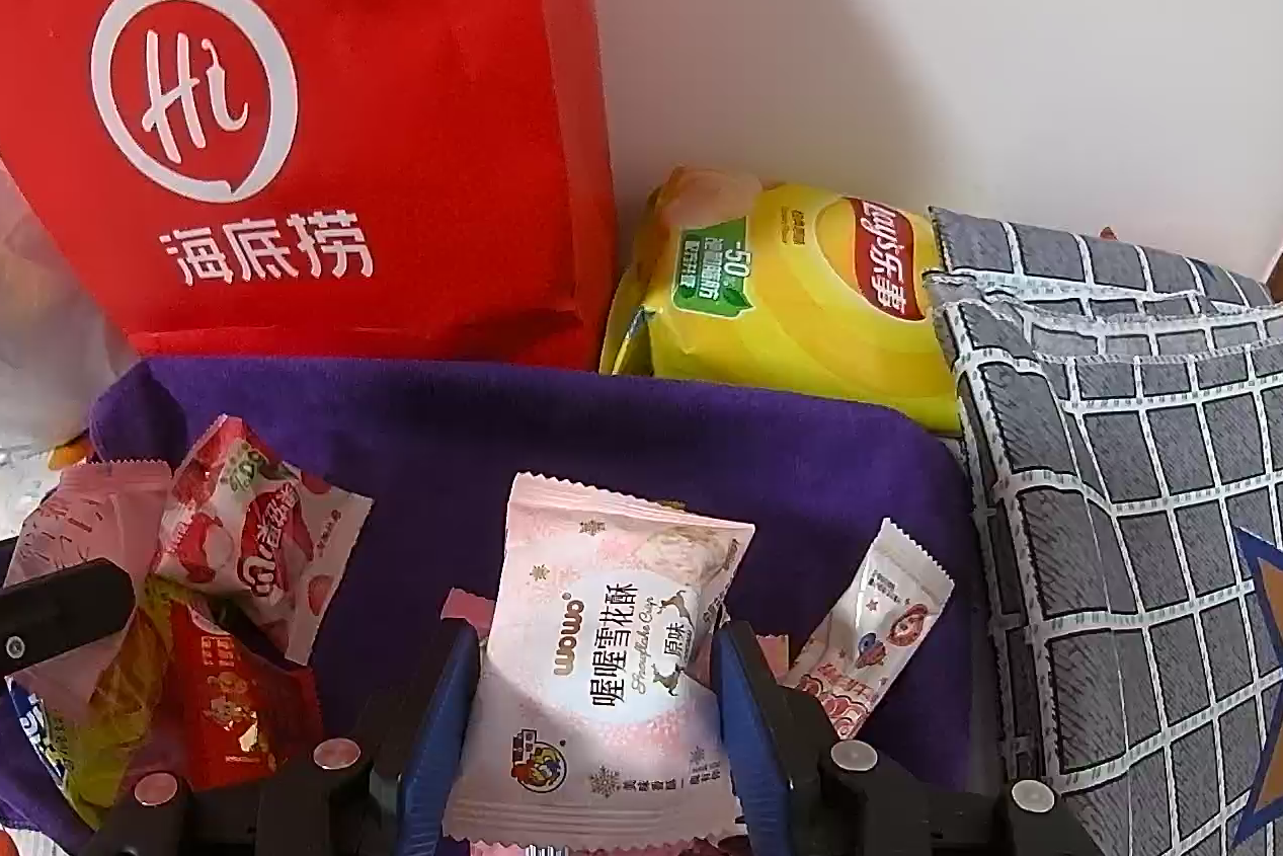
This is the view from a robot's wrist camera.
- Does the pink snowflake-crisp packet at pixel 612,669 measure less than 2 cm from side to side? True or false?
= false
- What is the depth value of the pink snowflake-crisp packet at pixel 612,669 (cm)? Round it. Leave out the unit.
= 10
